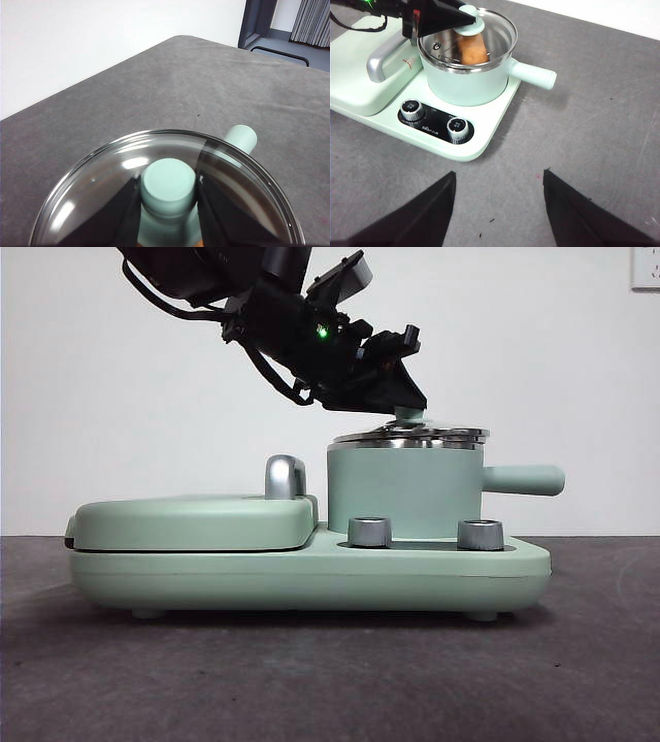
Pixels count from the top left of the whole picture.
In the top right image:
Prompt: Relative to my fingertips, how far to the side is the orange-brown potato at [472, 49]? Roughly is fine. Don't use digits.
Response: four centimetres left

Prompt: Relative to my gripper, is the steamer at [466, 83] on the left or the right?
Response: left

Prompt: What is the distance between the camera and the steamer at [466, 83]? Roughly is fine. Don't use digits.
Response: thirty-six centimetres

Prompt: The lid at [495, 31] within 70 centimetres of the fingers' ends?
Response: yes

